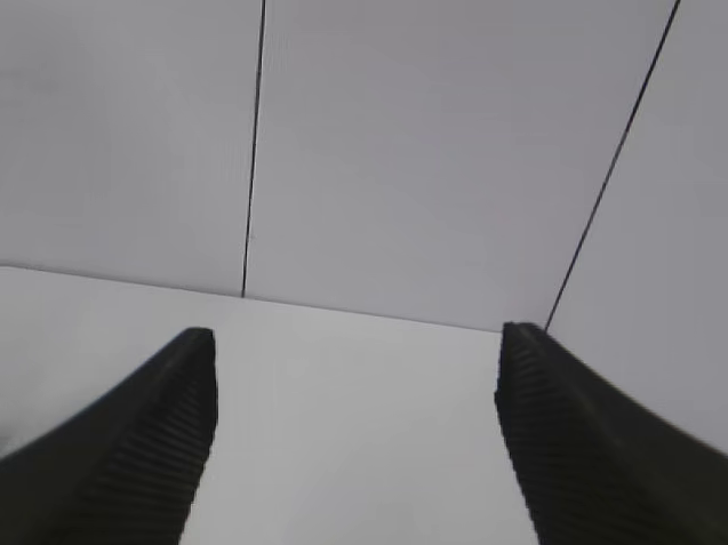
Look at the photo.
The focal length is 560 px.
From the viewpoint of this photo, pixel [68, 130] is 592 millimetres away.
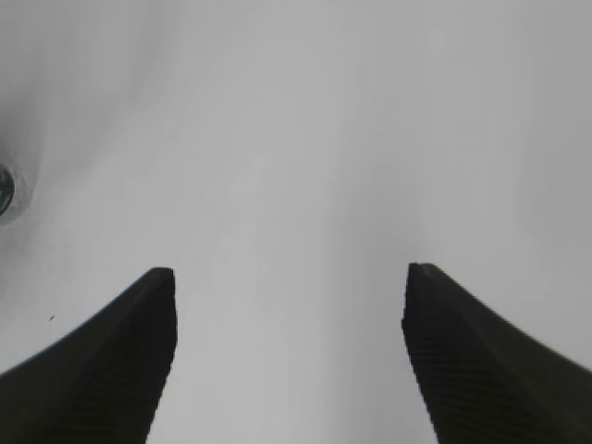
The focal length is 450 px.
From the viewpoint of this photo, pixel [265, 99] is 403 millimetres away.
